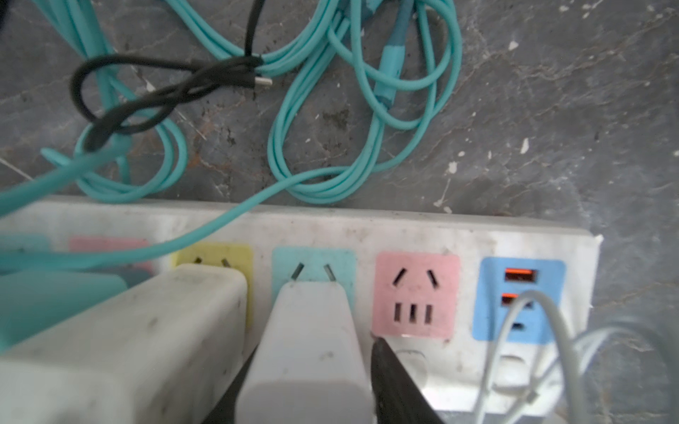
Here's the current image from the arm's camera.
hmm, the power strip... left of my hand or right? -> The power strip? right.
How far should the fingers shift up or down, in the wrist frame, to be in line with the power strip, in cm? -> The power strip is 2.3 cm up.
i need the depth for the power strip
(in cm) -> About 9.6 cm.
